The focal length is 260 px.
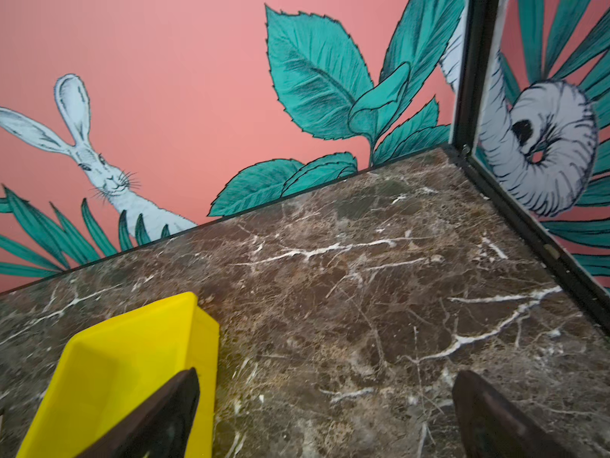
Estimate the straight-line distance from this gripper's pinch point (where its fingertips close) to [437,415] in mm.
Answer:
218

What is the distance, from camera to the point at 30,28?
358 mm

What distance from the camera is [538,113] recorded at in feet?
1.078

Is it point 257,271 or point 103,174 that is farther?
point 103,174

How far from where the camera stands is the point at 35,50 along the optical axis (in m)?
0.373

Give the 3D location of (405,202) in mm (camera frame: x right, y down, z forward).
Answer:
(165, -39, 408)

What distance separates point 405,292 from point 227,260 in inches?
11.71

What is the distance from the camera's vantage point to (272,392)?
0.976 ft

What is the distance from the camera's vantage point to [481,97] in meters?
0.420

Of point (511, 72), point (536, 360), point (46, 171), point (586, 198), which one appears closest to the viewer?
point (536, 360)

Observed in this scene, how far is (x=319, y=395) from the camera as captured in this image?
0.914 feet

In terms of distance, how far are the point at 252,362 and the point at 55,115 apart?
0.455 m

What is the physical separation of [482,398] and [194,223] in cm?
58.1

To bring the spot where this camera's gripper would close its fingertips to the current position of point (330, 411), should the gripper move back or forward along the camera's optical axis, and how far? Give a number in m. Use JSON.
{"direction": "forward", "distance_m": 0.173}

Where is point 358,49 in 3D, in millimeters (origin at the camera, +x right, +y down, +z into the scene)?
(84, -255, 393)

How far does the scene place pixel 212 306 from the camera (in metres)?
0.404

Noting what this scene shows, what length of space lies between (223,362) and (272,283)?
0.382ft

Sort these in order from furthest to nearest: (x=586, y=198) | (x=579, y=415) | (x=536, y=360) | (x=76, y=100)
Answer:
(x=76, y=100) → (x=586, y=198) → (x=536, y=360) → (x=579, y=415)

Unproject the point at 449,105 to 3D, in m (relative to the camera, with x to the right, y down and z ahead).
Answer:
(0.265, -0.210, 0.458)

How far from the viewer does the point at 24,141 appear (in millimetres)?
444

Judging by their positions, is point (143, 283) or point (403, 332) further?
point (143, 283)

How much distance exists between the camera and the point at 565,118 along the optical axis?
0.292 meters

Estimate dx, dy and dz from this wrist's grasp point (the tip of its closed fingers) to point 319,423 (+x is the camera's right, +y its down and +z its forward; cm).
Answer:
(1.0, 13.6, 17.0)

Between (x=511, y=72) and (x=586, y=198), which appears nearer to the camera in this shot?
(x=586, y=198)

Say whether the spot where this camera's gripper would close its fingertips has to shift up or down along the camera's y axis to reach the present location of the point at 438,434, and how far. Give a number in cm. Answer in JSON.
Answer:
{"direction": "down", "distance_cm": 12.5}

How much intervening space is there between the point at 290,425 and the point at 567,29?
0.507 meters

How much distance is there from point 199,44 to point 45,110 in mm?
254
